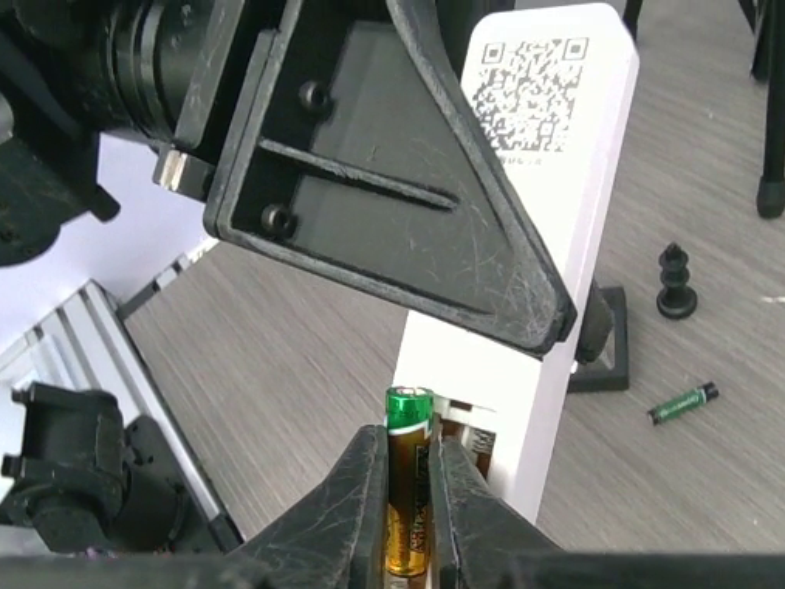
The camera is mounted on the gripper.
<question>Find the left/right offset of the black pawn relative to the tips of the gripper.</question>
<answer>16.7 cm to the right.</answer>
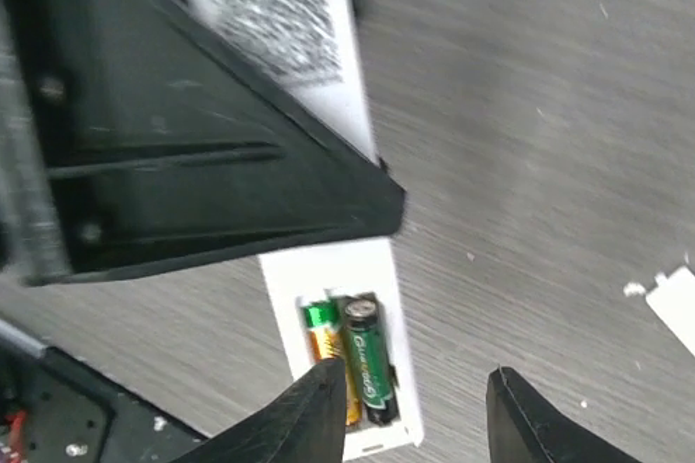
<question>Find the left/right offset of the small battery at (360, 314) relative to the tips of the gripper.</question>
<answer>1.6 cm to the left.</answer>
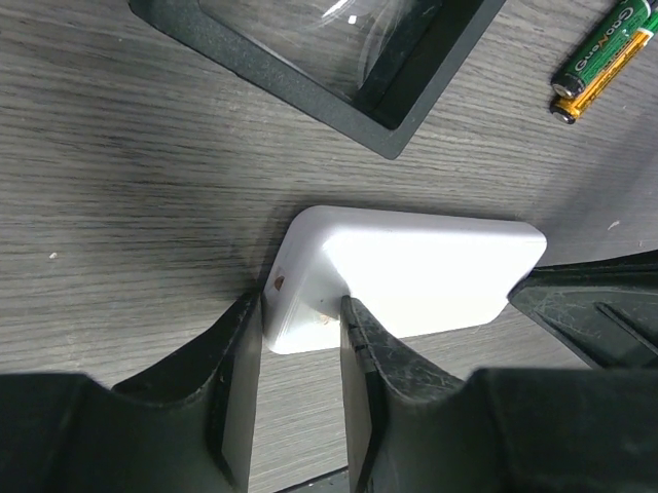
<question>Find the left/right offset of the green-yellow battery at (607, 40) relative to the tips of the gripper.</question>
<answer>10.4 cm to the right.</answer>
